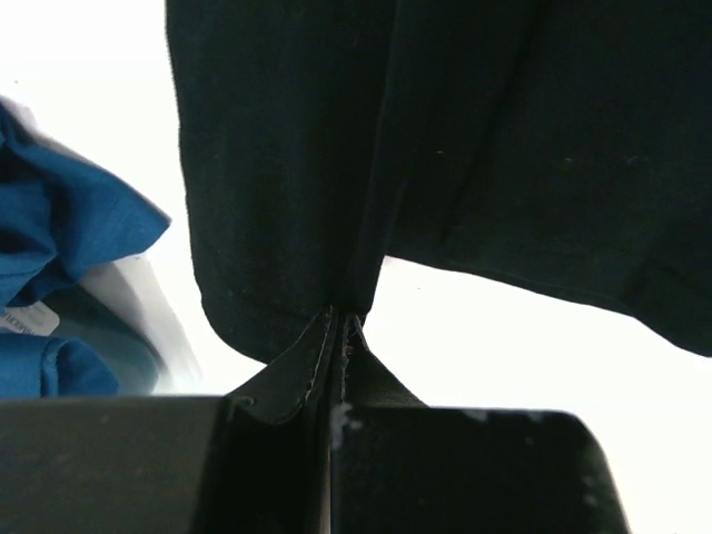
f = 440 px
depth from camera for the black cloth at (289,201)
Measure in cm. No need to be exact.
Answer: about 16 cm
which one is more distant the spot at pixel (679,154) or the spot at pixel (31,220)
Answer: the spot at pixel (31,220)
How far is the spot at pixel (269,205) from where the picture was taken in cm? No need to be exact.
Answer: about 17 cm
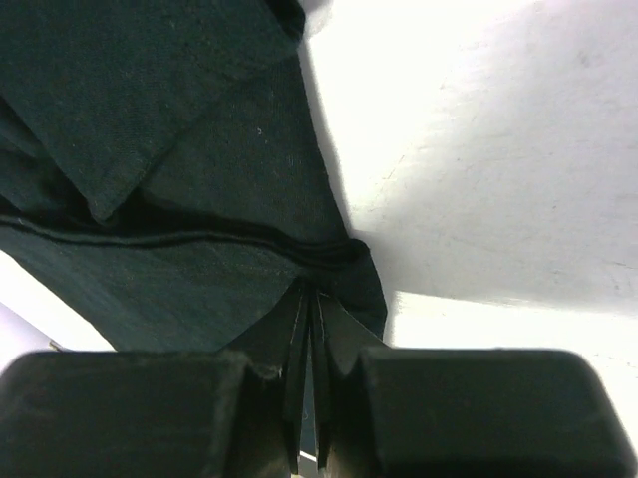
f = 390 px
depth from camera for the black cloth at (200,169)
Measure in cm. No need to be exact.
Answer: about 13 cm
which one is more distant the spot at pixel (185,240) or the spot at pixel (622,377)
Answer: the spot at pixel (185,240)
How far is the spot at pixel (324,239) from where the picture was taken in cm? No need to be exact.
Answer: about 13 cm
